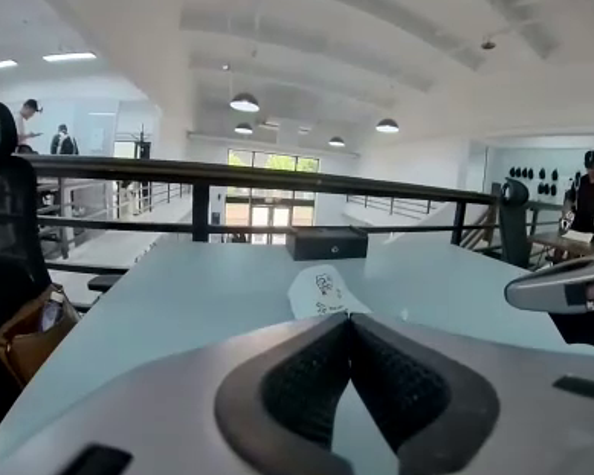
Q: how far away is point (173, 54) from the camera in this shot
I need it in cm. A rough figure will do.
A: 351 cm from the camera.
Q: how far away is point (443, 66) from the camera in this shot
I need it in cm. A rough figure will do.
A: 345 cm from the camera.
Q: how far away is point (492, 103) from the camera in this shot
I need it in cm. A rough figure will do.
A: 330 cm from the camera.
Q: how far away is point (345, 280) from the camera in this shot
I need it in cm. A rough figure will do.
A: 58 cm from the camera.
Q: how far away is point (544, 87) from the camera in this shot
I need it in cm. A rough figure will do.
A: 224 cm from the camera.
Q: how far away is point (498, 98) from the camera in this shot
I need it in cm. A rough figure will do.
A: 315 cm from the camera.
